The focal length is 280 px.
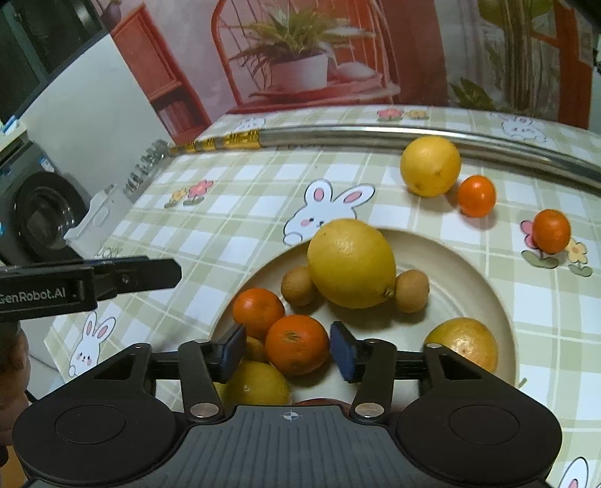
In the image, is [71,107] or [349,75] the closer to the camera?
[349,75]

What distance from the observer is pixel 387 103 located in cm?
54.1

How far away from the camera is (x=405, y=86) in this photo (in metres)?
0.492

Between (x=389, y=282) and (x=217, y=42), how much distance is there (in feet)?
2.289

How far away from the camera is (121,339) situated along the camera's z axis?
253 mm

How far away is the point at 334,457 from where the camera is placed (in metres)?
0.044

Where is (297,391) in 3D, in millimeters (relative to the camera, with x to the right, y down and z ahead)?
(6, 83, 168)

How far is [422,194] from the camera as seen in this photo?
222 mm

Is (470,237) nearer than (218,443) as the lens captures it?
No

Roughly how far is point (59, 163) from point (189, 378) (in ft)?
5.237

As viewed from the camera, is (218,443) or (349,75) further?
(349,75)

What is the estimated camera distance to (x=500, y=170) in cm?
22.1

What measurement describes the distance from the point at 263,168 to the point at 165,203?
161 millimetres

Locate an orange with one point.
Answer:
[296, 349]

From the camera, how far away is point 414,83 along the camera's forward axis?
47.5cm

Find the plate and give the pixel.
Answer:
(465,259)

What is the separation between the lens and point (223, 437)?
0.049m

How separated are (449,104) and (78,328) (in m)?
0.798

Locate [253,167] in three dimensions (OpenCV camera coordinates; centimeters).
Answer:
(-4.8, -13.0, 36.6)
